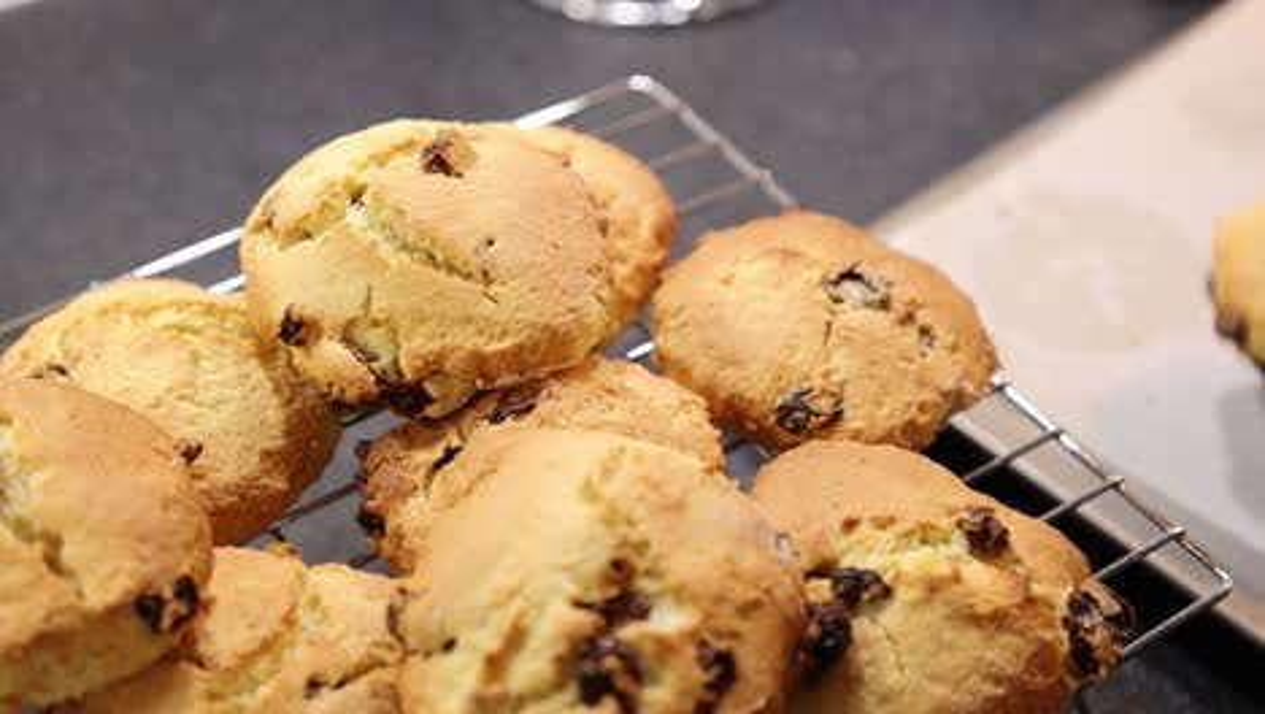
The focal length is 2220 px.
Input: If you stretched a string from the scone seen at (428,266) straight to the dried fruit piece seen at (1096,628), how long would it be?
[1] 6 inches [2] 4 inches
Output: [1]
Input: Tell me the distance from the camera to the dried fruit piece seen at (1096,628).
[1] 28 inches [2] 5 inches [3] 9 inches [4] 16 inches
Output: [4]
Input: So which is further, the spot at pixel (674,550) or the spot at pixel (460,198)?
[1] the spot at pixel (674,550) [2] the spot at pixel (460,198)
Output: [2]
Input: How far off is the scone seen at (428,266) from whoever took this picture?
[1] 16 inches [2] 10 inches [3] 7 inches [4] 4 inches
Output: [1]
